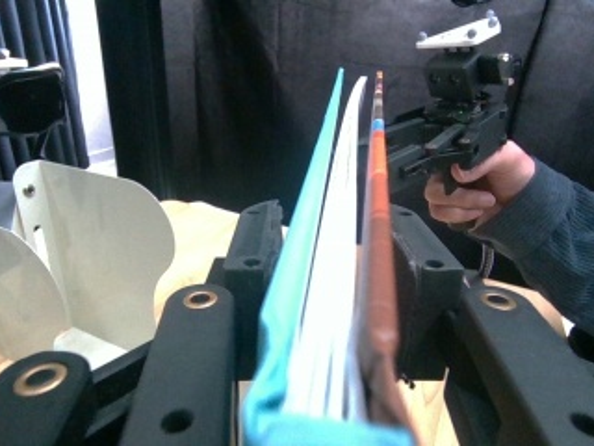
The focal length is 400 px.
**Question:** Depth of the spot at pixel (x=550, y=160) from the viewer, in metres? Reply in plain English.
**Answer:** The z-distance from the camera to the spot at pixel (x=550, y=160) is 1.054 metres.

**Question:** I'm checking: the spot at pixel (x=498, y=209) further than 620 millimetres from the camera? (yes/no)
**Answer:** no

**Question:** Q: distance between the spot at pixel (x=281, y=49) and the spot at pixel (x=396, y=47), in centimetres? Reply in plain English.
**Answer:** The spot at pixel (x=396, y=47) lies at a distance from the spot at pixel (x=281, y=49) of about 37.4 centimetres.

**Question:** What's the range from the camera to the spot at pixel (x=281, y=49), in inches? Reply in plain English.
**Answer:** The range from the camera to the spot at pixel (x=281, y=49) is 51.3 inches.

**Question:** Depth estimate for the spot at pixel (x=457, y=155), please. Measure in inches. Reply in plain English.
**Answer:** From the lens, the spot at pixel (x=457, y=155) is about 11.1 inches away.

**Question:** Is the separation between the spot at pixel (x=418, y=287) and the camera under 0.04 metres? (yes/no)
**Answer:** no

